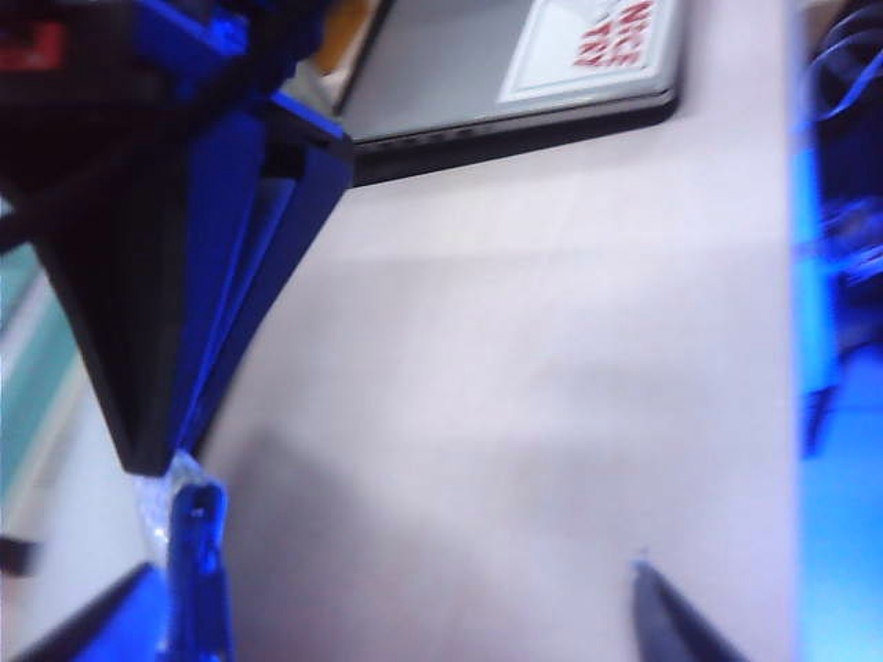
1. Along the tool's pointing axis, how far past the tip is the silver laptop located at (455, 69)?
366mm
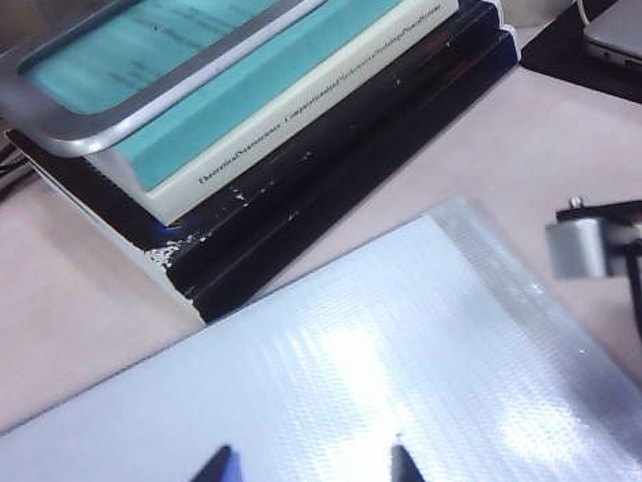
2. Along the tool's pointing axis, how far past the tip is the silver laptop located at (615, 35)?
358mm
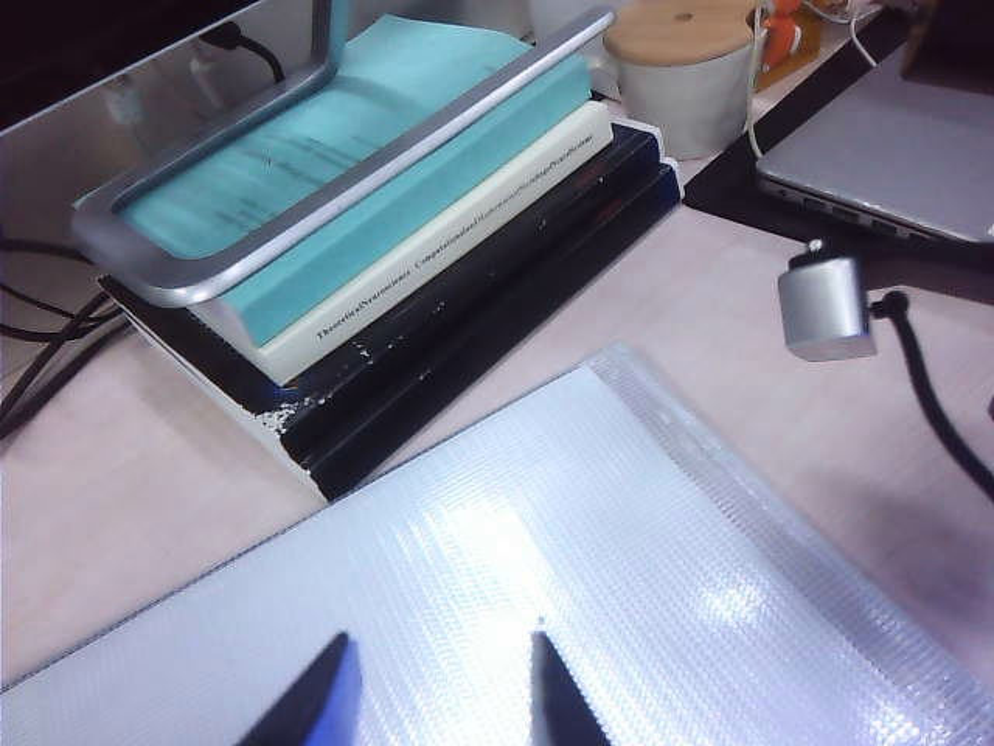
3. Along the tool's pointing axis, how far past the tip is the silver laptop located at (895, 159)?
351mm
